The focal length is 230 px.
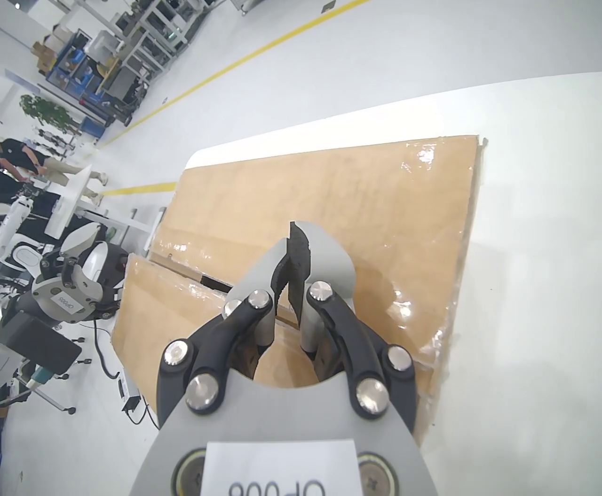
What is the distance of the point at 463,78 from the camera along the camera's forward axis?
92.3 centimetres

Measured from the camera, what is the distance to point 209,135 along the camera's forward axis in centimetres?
209.9

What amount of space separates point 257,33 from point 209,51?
3.807 feet

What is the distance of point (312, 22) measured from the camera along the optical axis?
175.8cm

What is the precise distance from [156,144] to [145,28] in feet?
9.007

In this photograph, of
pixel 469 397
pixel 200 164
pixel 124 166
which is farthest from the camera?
pixel 124 166

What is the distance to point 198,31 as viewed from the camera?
12.510 feet

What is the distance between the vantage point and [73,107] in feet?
16.320

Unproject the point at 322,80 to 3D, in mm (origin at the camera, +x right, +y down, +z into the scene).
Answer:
(199, -1053, 1444)

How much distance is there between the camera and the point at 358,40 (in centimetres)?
137.3

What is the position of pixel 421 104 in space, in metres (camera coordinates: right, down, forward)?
(0.190, -0.199, 0.317)

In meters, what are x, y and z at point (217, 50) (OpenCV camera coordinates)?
(-0.991, -2.482, 2.824)

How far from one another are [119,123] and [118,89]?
2.493 ft

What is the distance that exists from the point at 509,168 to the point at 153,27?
571.9 centimetres

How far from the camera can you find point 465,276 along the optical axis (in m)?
0.222

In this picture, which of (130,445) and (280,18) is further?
(280,18)

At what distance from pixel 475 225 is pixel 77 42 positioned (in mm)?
7730

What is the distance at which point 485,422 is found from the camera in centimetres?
17.7

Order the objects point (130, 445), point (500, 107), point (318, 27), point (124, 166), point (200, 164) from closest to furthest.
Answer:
point (500, 107)
point (200, 164)
point (130, 445)
point (318, 27)
point (124, 166)

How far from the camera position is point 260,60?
6.654ft

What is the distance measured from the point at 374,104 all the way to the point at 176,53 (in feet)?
15.552

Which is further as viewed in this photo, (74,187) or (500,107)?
(74,187)
